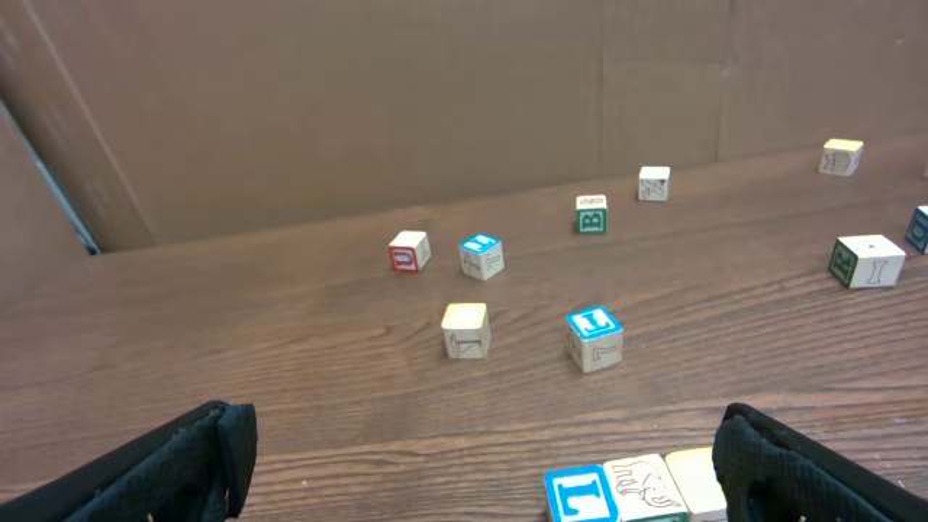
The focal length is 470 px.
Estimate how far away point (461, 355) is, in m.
0.35
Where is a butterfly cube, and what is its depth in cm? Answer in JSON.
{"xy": [595, 332], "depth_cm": 31.2}
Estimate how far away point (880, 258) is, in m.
0.34
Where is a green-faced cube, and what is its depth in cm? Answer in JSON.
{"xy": [590, 203], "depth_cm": 47.3}
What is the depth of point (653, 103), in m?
0.56
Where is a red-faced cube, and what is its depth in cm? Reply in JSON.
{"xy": [411, 254], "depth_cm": 46.0}
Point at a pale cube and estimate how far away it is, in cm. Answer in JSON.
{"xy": [466, 324], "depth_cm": 33.8}
